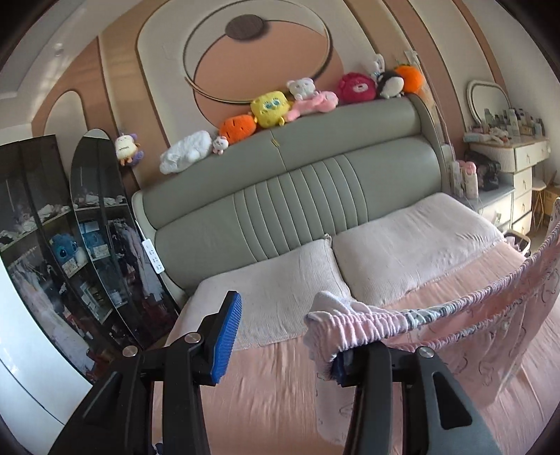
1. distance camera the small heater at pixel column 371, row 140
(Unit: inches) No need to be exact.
No small heater in view.
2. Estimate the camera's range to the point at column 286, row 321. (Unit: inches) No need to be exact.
~25 in.
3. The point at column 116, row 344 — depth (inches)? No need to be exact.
~43 in.
